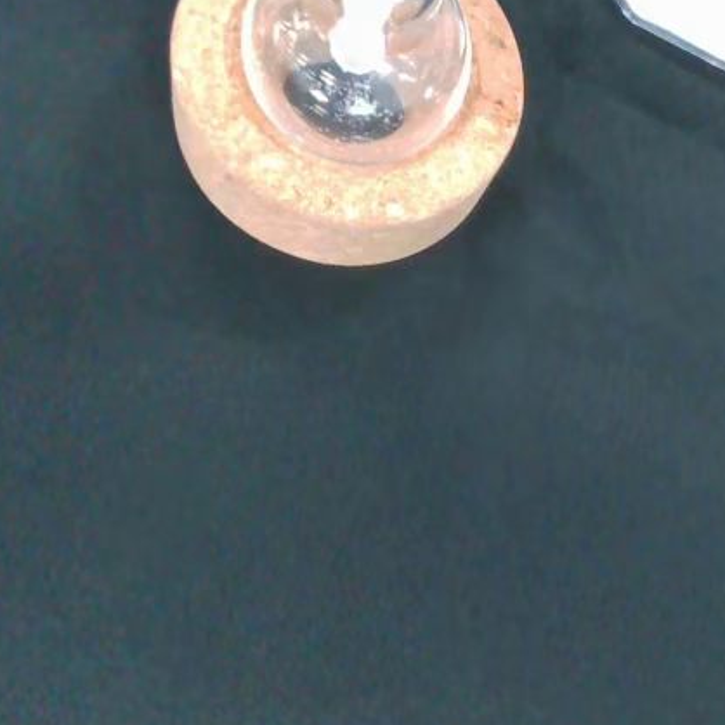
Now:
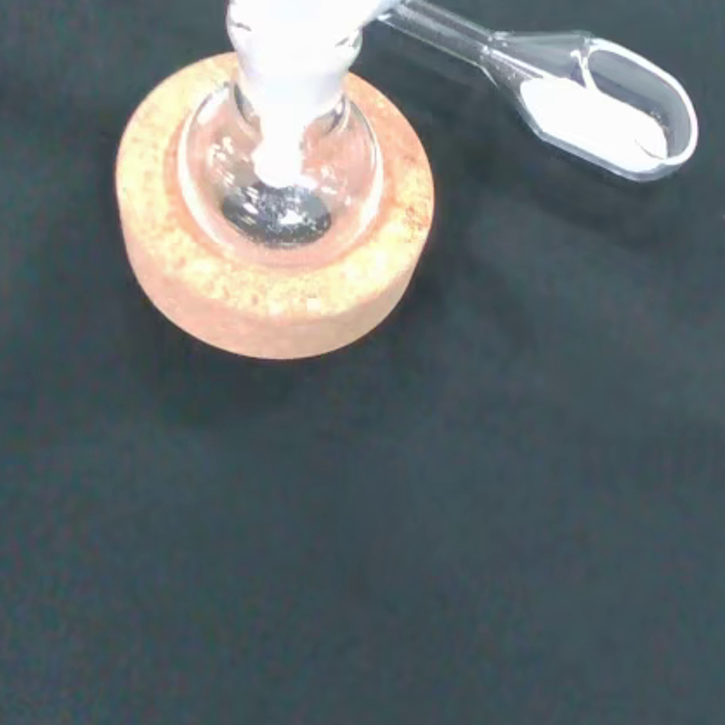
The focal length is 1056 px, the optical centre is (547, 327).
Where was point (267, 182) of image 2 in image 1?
[345, 67]
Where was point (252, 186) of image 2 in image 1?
[328, 71]
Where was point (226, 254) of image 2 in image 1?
[293, 147]
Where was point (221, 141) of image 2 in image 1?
[291, 16]
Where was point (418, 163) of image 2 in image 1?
[507, 49]
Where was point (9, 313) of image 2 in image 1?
[48, 205]
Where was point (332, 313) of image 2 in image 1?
[412, 219]
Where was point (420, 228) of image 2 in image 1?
[509, 124]
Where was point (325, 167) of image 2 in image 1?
[407, 52]
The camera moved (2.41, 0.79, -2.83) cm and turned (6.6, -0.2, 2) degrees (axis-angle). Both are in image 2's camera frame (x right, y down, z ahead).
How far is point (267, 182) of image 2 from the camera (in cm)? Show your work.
Same point in image 1: (345, 67)
Lens distortion: small
Without the rotation = (345, 67) rotated by (-6.6, 0.2, -2) degrees = (346, 200)
Shift in x = 346 − 267 = 79 px
Pixels from centre = 346 − 547 = -201 px
Depth = (focal length × move right − pixels from centre × move ahead) ÷ shift = (1056 × 2.41 − (-201) × (-2.83)) ÷ 79 = (2544.96 − 568.83) ÷ 79 = 1976.13 ÷ 79 = 25.0 cm
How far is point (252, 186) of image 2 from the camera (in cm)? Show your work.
Same point in image 1: (328, 71)
Lens distortion: small
Without the rotation = (328, 71) rotated by (-6.6, 0.2, -2) degrees = (330, 204)
Shift in x = 330 − 252 = 78 px
Pixels from centre = 330 − 547 = -217 px
Depth = (focal length × move right − pixels from centre × move ahead) ÷ shift = (1056 × 2.41 − (-217) × (-2.83)) ÷ 78 = (2544.96 − 614.11) ÷ 78 = 1930.85 ÷ 78 = 24.8 cm
